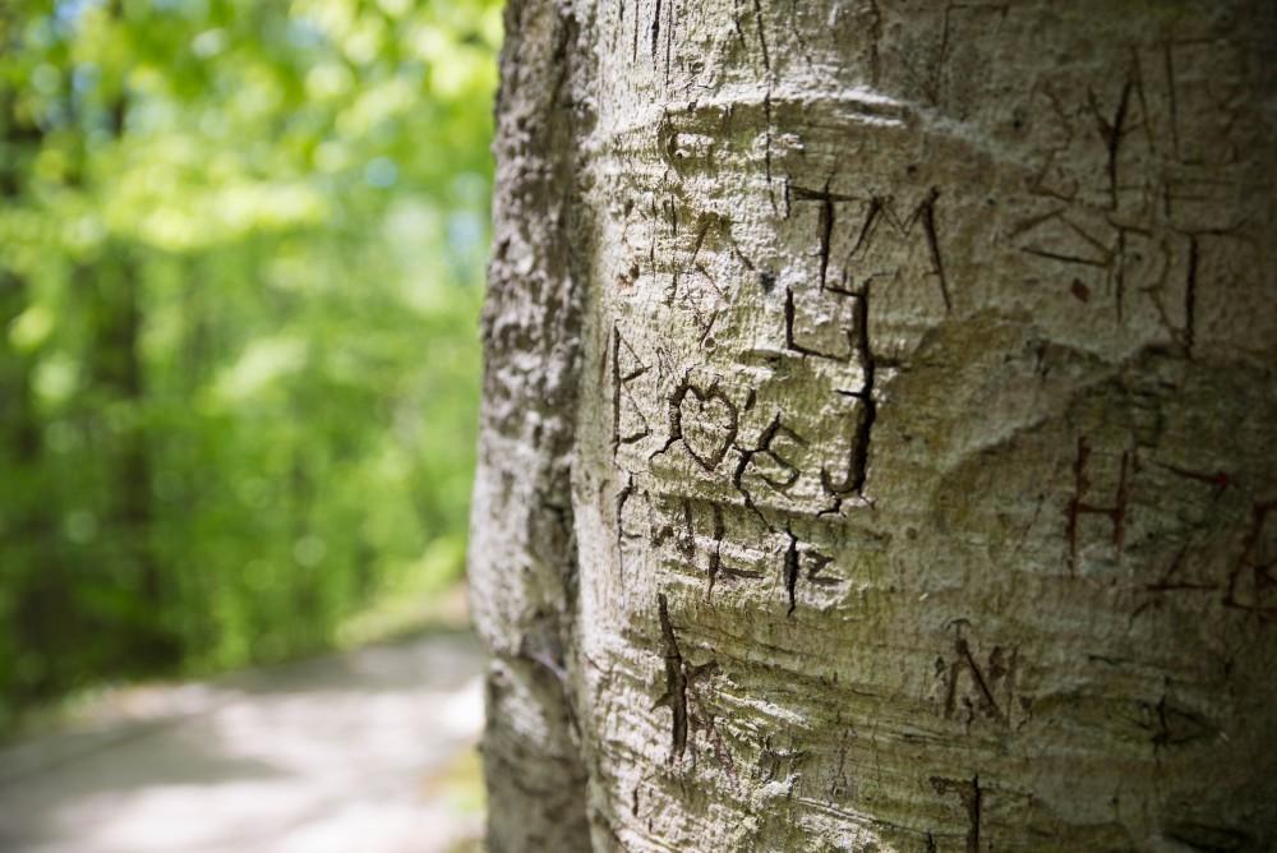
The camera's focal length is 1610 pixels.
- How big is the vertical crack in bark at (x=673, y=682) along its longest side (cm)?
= 9.2
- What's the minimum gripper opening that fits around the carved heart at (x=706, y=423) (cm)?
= 4.2
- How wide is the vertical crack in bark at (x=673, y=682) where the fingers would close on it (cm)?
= 1.1
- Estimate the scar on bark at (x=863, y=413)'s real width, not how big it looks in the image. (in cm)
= 1.0
